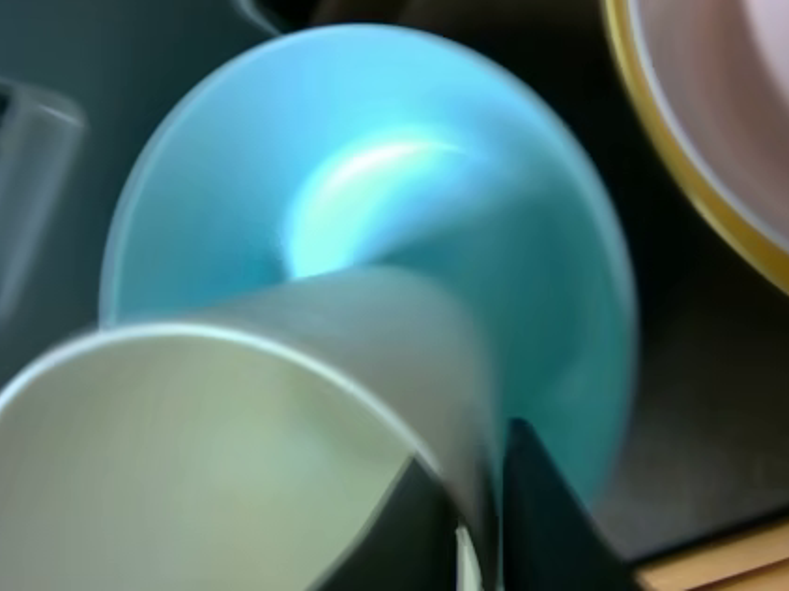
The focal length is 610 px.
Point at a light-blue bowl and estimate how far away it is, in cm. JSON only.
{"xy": [358, 150], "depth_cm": 15.7}
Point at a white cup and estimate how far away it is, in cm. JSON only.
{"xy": [180, 461], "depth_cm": 10.6}
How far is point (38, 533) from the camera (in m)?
0.087
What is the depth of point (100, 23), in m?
0.128
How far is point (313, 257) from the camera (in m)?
0.168
